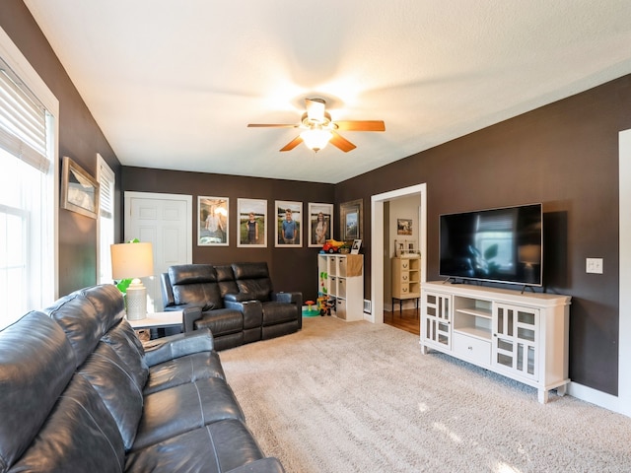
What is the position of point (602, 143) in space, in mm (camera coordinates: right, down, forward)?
(2261, -733, 2488)

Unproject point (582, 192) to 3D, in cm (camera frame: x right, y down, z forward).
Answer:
(220, -36, 261)

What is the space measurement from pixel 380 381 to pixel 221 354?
184cm

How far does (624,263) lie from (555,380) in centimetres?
105

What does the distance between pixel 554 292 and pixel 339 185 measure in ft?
13.5

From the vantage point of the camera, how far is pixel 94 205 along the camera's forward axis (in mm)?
2914

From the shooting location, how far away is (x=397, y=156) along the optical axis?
441 centimetres

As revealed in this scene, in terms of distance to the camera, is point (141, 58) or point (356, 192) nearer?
point (141, 58)

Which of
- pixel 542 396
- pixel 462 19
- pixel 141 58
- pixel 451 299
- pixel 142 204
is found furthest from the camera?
pixel 142 204

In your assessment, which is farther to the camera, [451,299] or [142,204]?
[142,204]

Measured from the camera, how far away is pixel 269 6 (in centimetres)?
162

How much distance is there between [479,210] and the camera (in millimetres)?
3324

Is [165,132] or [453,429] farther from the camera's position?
[165,132]

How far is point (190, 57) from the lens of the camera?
2062mm

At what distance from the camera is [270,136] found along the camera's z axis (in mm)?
3535

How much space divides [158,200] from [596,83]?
5430 millimetres

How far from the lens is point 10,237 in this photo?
1674 millimetres

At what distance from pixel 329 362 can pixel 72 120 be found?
312 cm

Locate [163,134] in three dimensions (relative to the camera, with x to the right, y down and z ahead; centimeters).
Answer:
(-170, -114, 353)

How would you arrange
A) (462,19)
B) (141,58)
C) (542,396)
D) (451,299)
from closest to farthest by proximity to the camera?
(462,19), (141,58), (542,396), (451,299)

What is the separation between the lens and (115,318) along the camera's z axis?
2023mm

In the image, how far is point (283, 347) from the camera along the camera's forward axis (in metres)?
3.86

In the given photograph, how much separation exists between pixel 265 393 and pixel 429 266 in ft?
8.22
